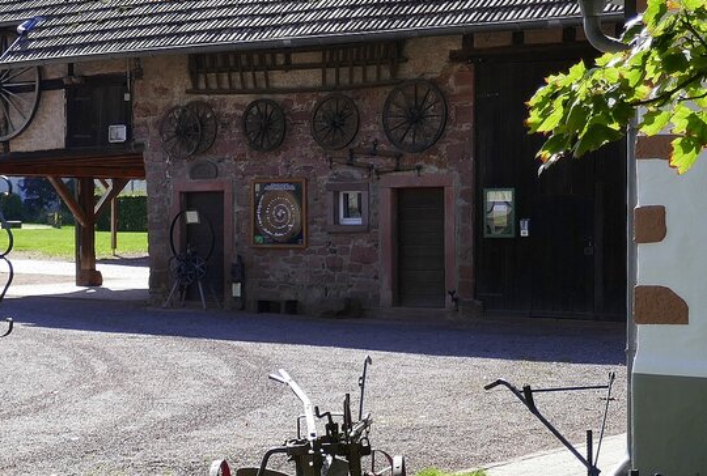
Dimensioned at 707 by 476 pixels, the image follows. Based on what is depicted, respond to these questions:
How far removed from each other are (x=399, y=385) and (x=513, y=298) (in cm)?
813

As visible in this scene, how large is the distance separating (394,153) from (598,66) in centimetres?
1814

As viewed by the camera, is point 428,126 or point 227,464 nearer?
point 227,464

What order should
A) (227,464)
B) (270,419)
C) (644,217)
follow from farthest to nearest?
1. (270,419)
2. (644,217)
3. (227,464)

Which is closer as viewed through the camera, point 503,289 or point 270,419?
point 270,419

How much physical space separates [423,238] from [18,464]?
13726 millimetres

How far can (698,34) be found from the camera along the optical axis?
15.8 feet

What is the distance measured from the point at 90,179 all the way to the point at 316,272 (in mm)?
7133

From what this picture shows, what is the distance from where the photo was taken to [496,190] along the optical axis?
2241cm

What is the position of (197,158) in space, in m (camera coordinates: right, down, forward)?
(-2.51, -1.27, 25.38)

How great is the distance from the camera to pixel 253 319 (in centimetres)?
2260

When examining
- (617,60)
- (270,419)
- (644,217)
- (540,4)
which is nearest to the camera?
(617,60)

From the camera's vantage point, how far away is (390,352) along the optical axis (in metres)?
17.5

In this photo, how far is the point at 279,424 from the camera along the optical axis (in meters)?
11.9

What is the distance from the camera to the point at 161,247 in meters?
25.8

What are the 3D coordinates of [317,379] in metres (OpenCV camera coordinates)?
(-0.34, 1.32, 14.70)

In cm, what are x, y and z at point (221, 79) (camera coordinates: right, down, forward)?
(-207, -250, 2491)

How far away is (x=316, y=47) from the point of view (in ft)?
77.9

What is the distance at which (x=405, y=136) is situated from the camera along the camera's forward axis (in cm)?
2314

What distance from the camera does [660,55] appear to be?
189 inches

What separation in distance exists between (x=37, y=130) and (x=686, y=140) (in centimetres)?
2337

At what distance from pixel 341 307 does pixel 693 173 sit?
49.9 feet

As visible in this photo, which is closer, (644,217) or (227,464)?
(227,464)
